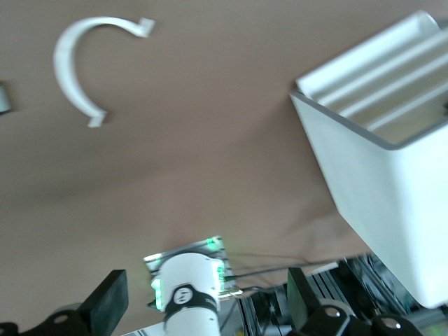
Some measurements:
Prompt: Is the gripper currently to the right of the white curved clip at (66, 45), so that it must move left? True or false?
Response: True.

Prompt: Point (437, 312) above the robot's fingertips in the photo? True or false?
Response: False.

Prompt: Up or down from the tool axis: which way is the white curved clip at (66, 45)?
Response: up

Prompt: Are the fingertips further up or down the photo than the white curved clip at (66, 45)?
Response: Down.

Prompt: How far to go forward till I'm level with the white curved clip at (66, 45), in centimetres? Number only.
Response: 26.8

